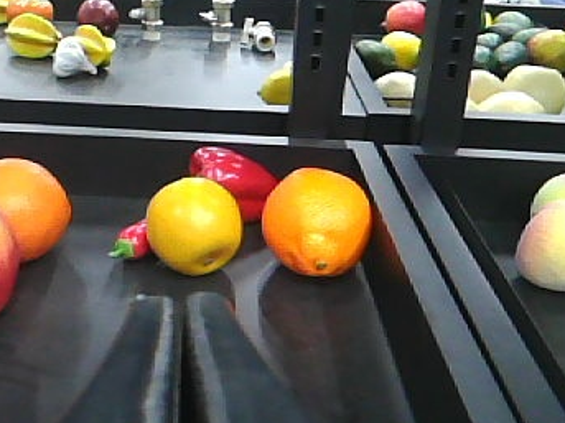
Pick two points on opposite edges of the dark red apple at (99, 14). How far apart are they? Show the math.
Actual size ≈ 7.7 cm
Endpoints: (79, 5), (118, 23)
Size in pixels = √((118 − 79)² + (23 − 5)²) = 43 px
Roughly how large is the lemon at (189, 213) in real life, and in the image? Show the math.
Actual size ≈ 8.3 cm
Endpoints: (178, 179), (209, 271)
Size in pixels = √((209 − 178)² + (271 − 179)²) = 97 px
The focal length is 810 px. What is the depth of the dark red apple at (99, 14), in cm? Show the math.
Distance from the camera = focal length × actual size ÷ size in pixels = 810 × 7.7 ÷ 43 = 145.0 cm
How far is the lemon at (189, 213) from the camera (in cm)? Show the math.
Distance from the camera = focal length × actual size ÷ size in pixels = 810 × 8.3 ÷ 97 = 69.3 cm
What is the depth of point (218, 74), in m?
1.30
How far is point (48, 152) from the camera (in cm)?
85.3
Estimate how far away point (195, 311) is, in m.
0.11
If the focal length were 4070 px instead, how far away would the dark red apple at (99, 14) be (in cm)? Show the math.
Distance from the camera = focal length × actual size ÷ size in pixels = 4070 × 7.7 ÷ 43 = 728.8 cm
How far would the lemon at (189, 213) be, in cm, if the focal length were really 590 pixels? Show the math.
Distance from the camera = focal length × actual size ÷ size in pixels = 590 × 8.3 ÷ 97 = 50.5 cm
